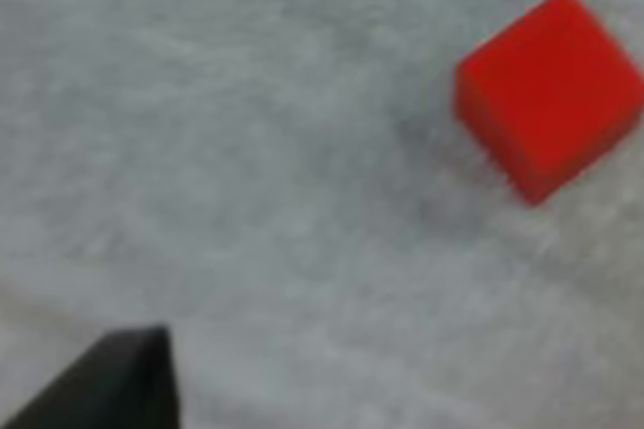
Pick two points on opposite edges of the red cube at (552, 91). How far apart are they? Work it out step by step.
Actual size ≈ 4.8 cm
Endpoints: (482, 147), (615, 42)
Apparent size = √((615 − 482)² + (147 − 42)²) = 169 px
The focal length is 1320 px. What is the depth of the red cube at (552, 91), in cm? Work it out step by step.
Depth = focal length × actual size / apparent size = 1320 × 4.8 / 169 = 37.5 cm
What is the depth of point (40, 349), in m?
0.369
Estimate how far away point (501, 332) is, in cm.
36.9
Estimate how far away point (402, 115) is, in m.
0.391
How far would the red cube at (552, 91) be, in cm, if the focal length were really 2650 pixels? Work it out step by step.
Depth = focal length × actual size / apparent size = 2650 × 4.8 / 169 = 75.3 cm
